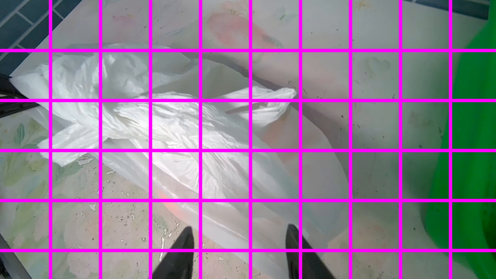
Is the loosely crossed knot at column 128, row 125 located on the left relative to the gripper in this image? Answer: yes
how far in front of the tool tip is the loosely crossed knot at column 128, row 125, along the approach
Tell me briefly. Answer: I'd say 0.074 m.
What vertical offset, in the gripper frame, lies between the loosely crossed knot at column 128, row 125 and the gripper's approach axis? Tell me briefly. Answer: It's 0.022 m up.
